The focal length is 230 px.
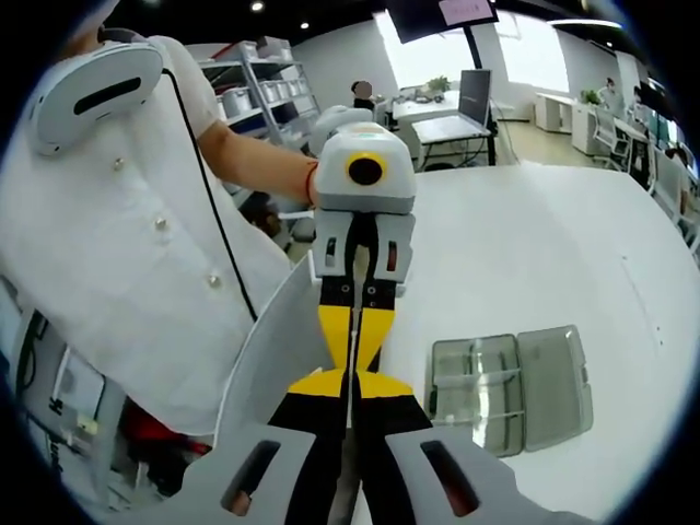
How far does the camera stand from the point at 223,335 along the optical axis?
0.210 m

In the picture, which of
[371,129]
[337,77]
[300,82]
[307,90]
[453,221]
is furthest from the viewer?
[337,77]

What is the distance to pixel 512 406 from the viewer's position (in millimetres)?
196

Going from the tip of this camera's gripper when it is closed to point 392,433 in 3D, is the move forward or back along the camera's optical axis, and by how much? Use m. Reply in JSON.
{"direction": "back", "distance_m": 0.068}

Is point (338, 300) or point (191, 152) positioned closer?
point (338, 300)

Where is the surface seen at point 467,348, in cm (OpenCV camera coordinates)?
(16.3, 11.3, 28.1)

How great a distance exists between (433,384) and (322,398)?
0.682ft

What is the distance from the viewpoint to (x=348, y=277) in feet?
0.521

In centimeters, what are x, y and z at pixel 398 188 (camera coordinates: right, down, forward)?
(3.3, -5.5, 15.2)

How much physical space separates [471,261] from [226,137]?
49.0 centimetres

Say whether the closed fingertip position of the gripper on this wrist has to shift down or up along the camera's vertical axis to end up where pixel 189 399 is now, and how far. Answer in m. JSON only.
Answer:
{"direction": "down", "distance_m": 0.072}

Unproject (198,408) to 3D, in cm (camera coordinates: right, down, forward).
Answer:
(-16.0, 14.8, 17.0)

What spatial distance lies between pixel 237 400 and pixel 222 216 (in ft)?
0.680

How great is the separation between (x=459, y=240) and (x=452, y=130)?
509 mm

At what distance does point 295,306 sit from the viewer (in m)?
0.296

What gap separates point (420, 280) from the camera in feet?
1.341

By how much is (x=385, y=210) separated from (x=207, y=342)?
20.7cm

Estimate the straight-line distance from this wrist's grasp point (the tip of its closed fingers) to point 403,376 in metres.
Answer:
0.206

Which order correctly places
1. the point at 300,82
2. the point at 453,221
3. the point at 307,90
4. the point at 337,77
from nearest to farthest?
the point at 453,221
the point at 300,82
the point at 307,90
the point at 337,77

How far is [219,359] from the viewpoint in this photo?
200mm

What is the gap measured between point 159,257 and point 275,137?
2.139m

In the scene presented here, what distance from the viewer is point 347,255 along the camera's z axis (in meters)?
0.170

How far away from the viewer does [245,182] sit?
31.9 cm

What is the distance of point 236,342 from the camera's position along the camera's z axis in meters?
0.226

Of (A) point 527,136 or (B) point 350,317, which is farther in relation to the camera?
(A) point 527,136

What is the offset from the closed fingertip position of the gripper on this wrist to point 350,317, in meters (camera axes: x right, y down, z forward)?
(-0.004, -0.030, 0.017)

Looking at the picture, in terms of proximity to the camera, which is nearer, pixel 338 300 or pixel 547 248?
pixel 338 300
